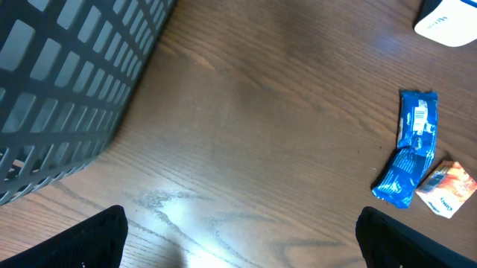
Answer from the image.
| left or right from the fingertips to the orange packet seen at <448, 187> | right |
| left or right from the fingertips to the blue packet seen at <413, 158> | right |
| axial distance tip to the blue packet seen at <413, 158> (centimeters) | 24.6 |
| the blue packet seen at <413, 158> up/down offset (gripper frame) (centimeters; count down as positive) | 12.5 |
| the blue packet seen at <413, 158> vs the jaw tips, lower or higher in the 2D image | higher |
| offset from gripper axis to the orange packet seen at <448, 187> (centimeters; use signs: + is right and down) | 31.7, 15.9 |
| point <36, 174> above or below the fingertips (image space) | above |
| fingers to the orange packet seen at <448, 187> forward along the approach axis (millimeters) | 221 |
